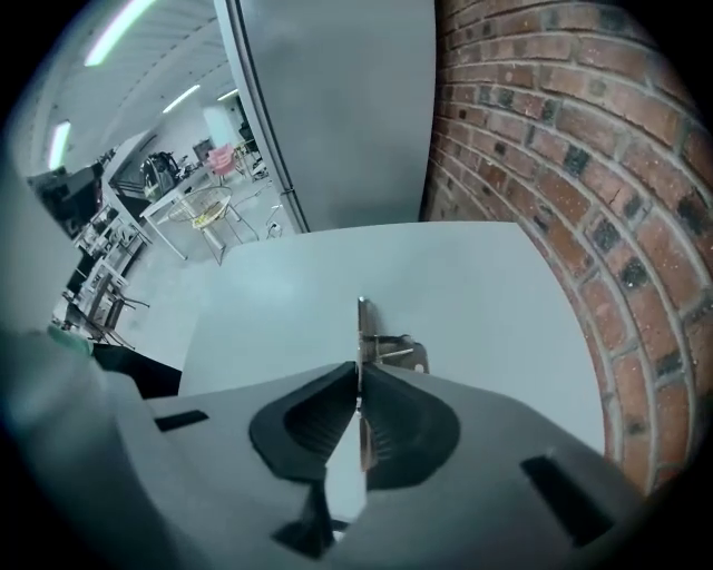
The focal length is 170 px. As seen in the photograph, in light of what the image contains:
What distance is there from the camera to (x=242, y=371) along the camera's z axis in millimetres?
174

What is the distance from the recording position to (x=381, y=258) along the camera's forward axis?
0.25 meters

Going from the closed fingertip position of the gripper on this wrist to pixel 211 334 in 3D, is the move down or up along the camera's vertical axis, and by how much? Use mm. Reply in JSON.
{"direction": "down", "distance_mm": 33}

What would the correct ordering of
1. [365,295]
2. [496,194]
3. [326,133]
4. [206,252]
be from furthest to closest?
1. [206,252]
2. [326,133]
3. [496,194]
4. [365,295]

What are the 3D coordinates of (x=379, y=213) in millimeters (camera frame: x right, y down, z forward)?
(88, -273, 659)

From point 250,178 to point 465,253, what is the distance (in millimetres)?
4144

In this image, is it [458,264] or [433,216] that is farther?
[433,216]

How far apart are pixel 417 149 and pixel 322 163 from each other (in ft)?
1.03

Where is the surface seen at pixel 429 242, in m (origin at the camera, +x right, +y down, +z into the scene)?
(0.115, -0.060, 0.253)

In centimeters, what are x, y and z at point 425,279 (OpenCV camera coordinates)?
(9.2, 0.1, 22.0)

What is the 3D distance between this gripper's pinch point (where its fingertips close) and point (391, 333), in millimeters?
95

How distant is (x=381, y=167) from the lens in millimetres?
503

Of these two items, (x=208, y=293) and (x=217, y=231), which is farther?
(x=217, y=231)

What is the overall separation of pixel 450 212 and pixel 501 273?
413 mm

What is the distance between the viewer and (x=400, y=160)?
0.48 meters

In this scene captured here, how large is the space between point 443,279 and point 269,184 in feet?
10.50

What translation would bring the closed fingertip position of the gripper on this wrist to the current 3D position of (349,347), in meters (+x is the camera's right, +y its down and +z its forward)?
(-0.003, 0.026, 0.078)

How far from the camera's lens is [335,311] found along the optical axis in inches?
8.30

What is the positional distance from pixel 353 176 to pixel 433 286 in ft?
1.62

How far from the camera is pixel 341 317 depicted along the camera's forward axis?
20.6 centimetres

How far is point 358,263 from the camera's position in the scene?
247 mm

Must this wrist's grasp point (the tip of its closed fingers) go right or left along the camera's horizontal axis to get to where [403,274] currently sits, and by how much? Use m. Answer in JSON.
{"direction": "right", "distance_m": 0.071}

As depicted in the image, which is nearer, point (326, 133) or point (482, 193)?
point (482, 193)

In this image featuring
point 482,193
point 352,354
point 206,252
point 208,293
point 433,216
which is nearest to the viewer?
point 352,354

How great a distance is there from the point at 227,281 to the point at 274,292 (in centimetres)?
11.3

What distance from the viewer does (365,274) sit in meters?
0.23

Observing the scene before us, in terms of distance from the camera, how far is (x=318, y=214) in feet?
2.10
